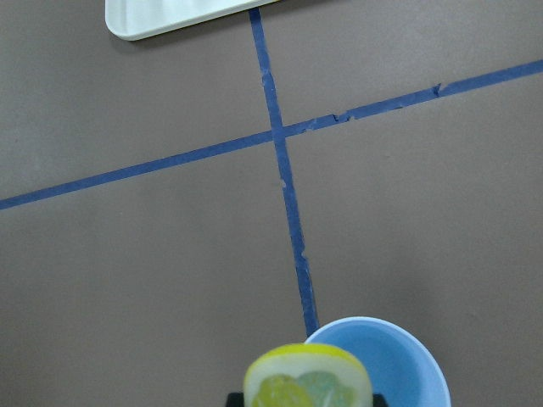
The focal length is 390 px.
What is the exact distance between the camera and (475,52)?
30.4 cm

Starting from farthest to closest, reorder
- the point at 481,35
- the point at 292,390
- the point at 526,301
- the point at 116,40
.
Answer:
1. the point at 116,40
2. the point at 481,35
3. the point at 526,301
4. the point at 292,390

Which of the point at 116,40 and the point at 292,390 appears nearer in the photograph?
the point at 292,390

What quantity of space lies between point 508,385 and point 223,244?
0.708 feet

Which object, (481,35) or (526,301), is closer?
(526,301)

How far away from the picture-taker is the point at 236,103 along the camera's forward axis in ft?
1.127

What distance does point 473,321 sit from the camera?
260 millimetres

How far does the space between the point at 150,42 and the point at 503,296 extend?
1.214 feet

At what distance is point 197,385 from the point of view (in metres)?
0.291

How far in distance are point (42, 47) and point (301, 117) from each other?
29.9cm

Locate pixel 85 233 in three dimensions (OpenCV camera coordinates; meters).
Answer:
(-0.165, 0.028, 0.347)

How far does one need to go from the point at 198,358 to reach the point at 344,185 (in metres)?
0.172

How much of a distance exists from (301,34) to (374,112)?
0.100 m

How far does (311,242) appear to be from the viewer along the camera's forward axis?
29.8cm

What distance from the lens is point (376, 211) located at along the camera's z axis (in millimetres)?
292

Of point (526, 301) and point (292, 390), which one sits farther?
point (526, 301)

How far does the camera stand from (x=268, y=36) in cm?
35.3

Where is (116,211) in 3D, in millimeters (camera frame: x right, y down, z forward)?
(-137, 8, 344)

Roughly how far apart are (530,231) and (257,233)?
0.192 m

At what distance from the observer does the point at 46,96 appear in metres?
0.397

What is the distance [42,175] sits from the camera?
1.224 ft

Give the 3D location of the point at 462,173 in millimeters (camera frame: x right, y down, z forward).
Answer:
(138, -21, 284)

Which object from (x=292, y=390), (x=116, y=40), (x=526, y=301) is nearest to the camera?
(x=292, y=390)
